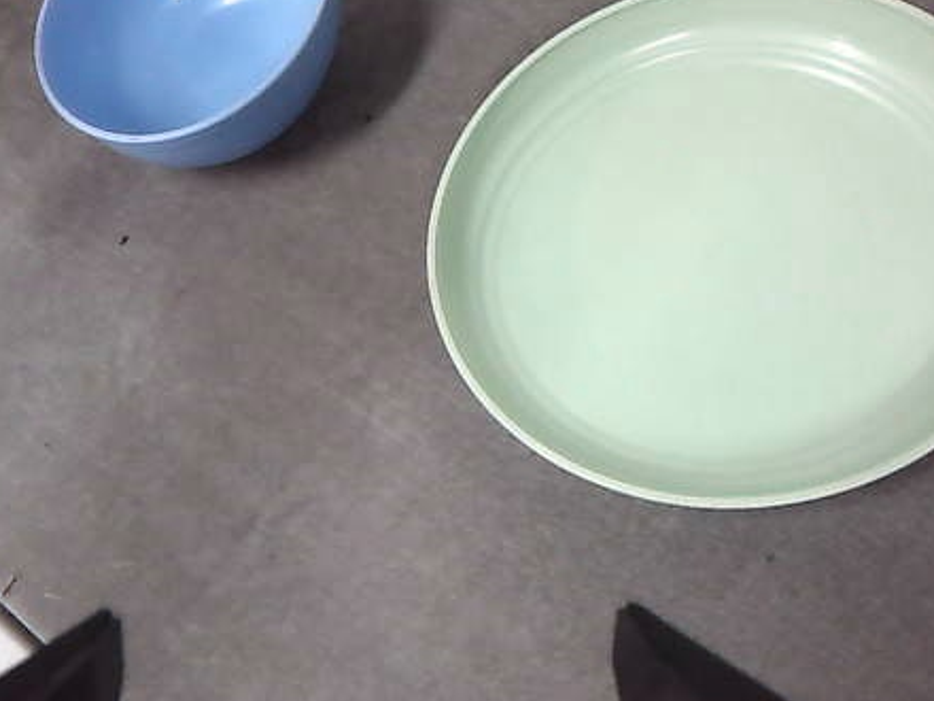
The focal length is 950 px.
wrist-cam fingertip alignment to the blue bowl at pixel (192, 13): left: 8 centimeters and up: 8 centimeters
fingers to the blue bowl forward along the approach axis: 39 centimeters
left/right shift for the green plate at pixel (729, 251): right: 13 centimeters
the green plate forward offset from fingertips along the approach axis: 24 centimeters
